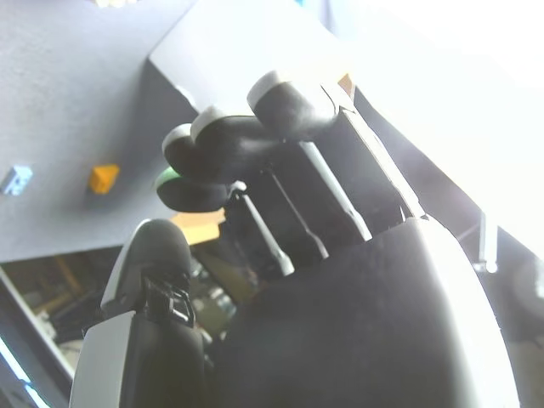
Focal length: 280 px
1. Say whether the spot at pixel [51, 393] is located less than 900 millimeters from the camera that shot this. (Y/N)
Y.
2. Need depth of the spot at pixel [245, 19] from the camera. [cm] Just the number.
27.3
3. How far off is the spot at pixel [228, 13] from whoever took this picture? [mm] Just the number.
276
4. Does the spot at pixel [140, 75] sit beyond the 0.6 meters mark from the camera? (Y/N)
N.
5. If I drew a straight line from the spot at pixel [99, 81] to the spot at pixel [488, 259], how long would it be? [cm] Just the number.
62.3
